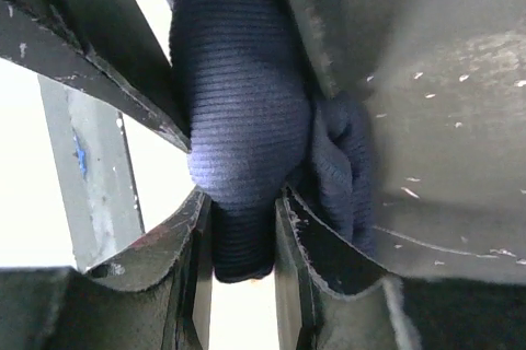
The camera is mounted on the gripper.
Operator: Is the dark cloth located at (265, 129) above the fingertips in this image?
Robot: yes
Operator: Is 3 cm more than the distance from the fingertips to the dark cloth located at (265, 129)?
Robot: no
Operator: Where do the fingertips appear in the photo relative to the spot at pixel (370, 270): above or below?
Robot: above
